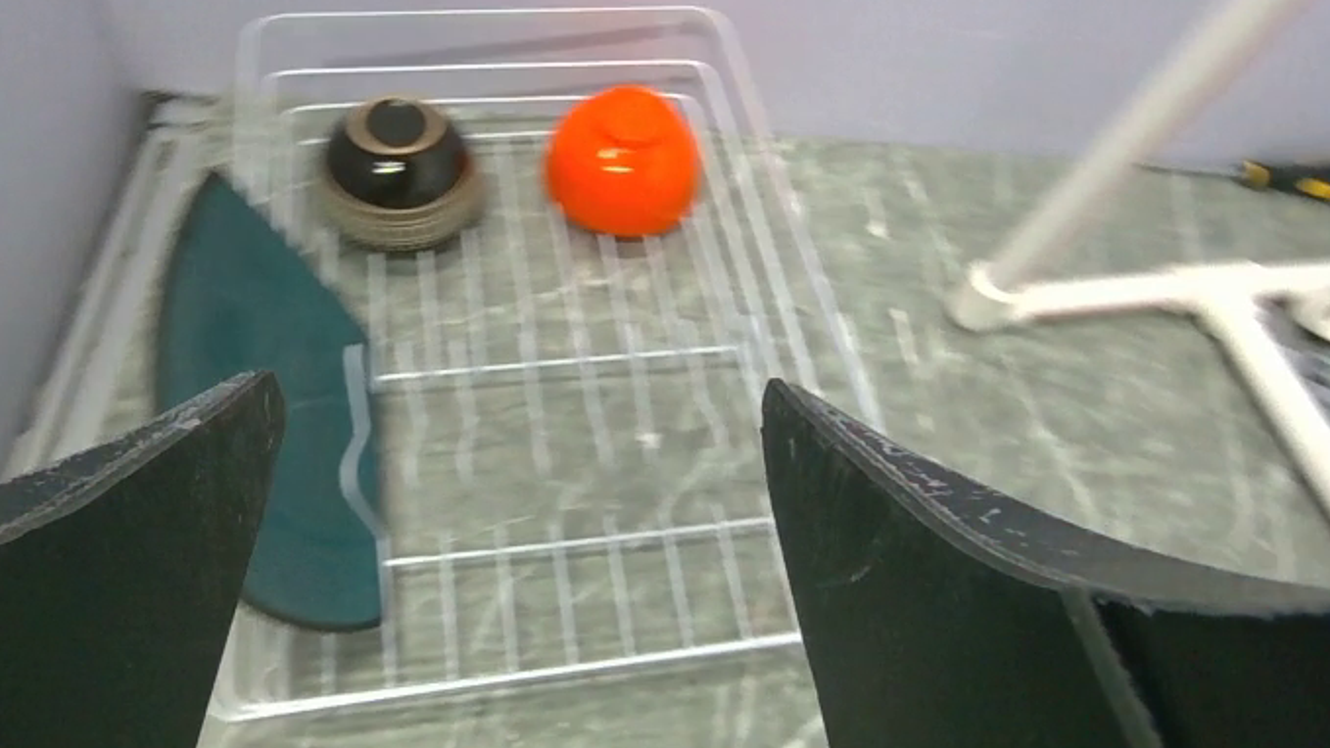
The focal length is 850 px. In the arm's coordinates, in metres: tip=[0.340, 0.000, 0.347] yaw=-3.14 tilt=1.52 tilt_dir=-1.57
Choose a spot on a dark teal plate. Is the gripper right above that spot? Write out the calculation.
Dark teal plate: pixel (245, 312)
Where the gripper would land: (478, 726)
Gap right in the picture ≈ -0.111 m
Gap up in the picture ≈ 0.131 m
Picture right, in the arm's axes = (cos(yaw), sin(yaw)) = (cos(-3.14), sin(-3.14)) = (-1.000, -0.002)
Picture up, in the arm's axes = (-sin(yaw), cos(yaw)) = (0.002, -1.000)
Move = gap right × picture right + gap up × picture up = -0.111 × (-1.000, -0.002) + 0.131 × (0.002, -1.000) = (0.111, -0.131) m
Goal = tip + move = (0.340, 0.000) + (0.111, -0.131) = (0.451, -0.131) m
Length of the move = √(0.111² + (-0.131)²) = 0.172 m
Lined up (within 0.02 m)? 0.172 ≥ 0.02, so no
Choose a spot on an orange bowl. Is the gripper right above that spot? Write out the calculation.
Orange bowl: pixel (625, 159)
Where the gripper would land: (478, 726)
Gap right in the picture ≈ 0.071 m
Gap up in the picture ≈ 0.314 m
Picture right, in the arm's axes = (cos(yaw), sin(yaw)) = (cos(-3.14), sin(-3.14)) = (-1.000, -0.002)
Picture up, in the arm's axes = (-sin(yaw), cos(yaw)) = (0.002, -1.000)
Move = gap right × picture right + gap up × picture up = 0.071 × (-1.000, -0.002) + 0.314 × (0.002, -1.000) = (-0.070, -0.314) m
Goal = tip + move = (0.340, 0.000) + (-0.070, -0.314) = (0.270, -0.314) m
Length of the move = √((-0.070)² + (-0.314)²) = 0.322 m
Lined up (within 0.02 m)? 0.322 ≥ 0.02, so no
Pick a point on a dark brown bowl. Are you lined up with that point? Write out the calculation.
Dark brown bowl: pixel (398, 173)
Where the gripper would land: (478, 726)
Gap right in the picture ≈ -0.069 m
Gap up in the picture ≈ 0.286 m
Picture right, in the arm's axes = (cos(yaw), sin(yaw)) = (cos(-3.14), sin(-3.14)) = (-1.000, -0.002)
Picture up, in the arm's axes = (-sin(yaw), cos(yaw)) = (0.002, -1.000)
Move = gap right × picture right + gap up × picture up = -0.069 × (-1.000, -0.002) + 0.286 × (0.002, -1.000) = (0.070, -0.286) m
Goal = tip + move = (0.340, 0.000) + (0.070, -0.286) = (0.410, -0.286) m
Length of the move = √(0.070² + (-0.286)²) = 0.294 m
Lined up (within 0.02 m)? 0.294 ≥ 0.02, so no
